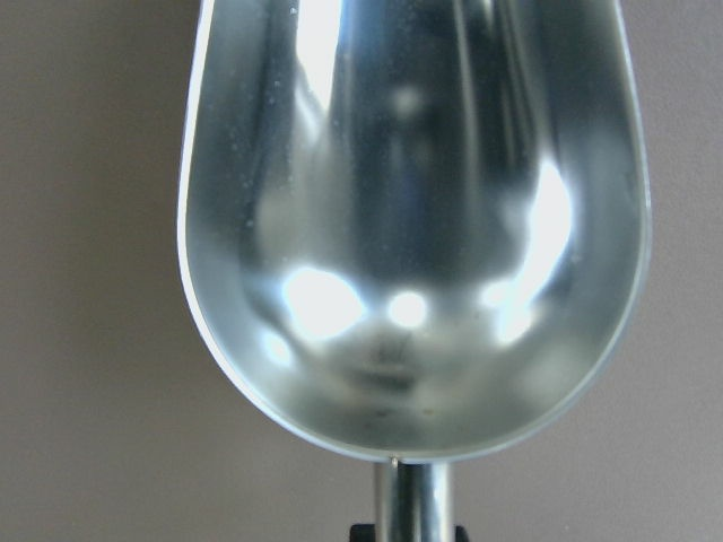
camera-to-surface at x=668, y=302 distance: 17.1 cm.
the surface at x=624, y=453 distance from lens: 19.1 cm.
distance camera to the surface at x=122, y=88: 15.6 cm.
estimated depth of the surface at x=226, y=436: 19.4 cm.
